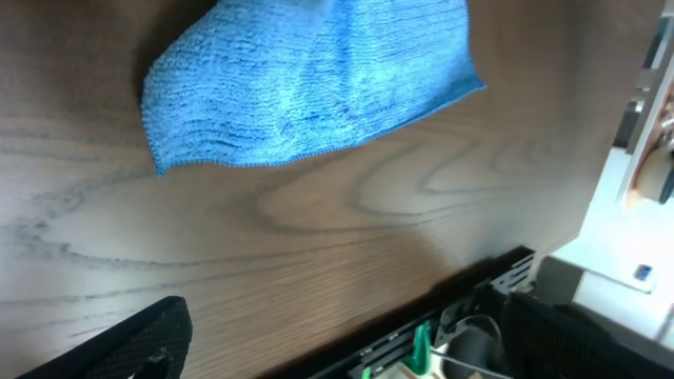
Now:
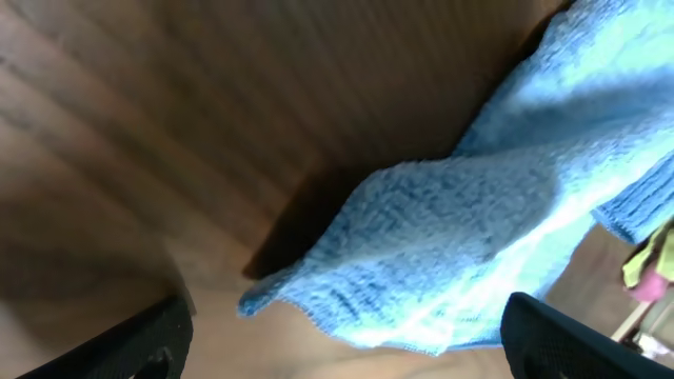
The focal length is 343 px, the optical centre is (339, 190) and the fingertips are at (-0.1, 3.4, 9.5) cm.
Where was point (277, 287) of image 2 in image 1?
[160, 154]
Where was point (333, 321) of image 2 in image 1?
[229, 157]
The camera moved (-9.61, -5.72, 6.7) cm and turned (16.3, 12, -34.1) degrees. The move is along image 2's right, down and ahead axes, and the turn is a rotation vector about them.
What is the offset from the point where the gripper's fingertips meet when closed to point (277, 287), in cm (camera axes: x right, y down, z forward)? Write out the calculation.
In image 1: (160, 154)
Lens distortion: small
Without the rotation = (160, 154) rotated by (-16.3, -12, 34.1) degrees = (99, 122)
Disparity in x = 99 - 277 = -178 px
Pixels from centre = 99 - 339 = -240 px
Depth = (focal length * move right - pixels from centre * move ahead) / disparity = (343 * (-9.61) - (-240) * 6.7) / (-178) = (-3296.23 - (-1608)) / (-178) = -1688.23 / (-178) = 9.5 cm
Right of the camera = (x - centre x) * depth / focal length = (277 - 339) * 9.5 / 343 = -1.7 cm
Down from the camera = (y - centre y) * depth / focal length = (287 - 190) * 9.5 / 343 = 2.7 cm
From the fingertips = (right, down, depth) - fingertips = (-1.7, 2.7, 9.5) - (-0.1, 3.4, 9.5) = (-1.6, -0.7, 0.0) cm
Would the fingertips close on that exact spot? yes
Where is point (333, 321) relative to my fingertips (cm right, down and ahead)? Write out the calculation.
In image 1: (229, 157)
Lens distortion: small
Without the rotation = (229, 157) rotated by (-16.3, -12, 34.1) degrees = (162, 168)
Disparity in x = 162 - 333 = -171 px
Pixels from centre = 162 - 339 = -177 px
Depth = (focal length * move right - pixels from centre * move ahead) / disparity = (343 * (-9.61) - (-177) * 6.7) / (-171) = (-3296.23 - (-1185.9)) / (-171) = -2110.33 / (-171) = 12.3 cm
Right of the camera = (x - centre x) * depth / focal length = (333 - 339) * 12.3 / 343 = -0.2 cm
Down from the camera = (y - centre y) * depth / focal length = (321 - 190) * 12.3 / 343 = 4.7 cm
From the fingertips = (right, down, depth) - fingertips = (-0.2, 4.7, 12.3) - (-0.1, 3.4, 9.5) = (-0.1, 1.3, 2.8) cm
Would the fingertips close on that exact spot? no
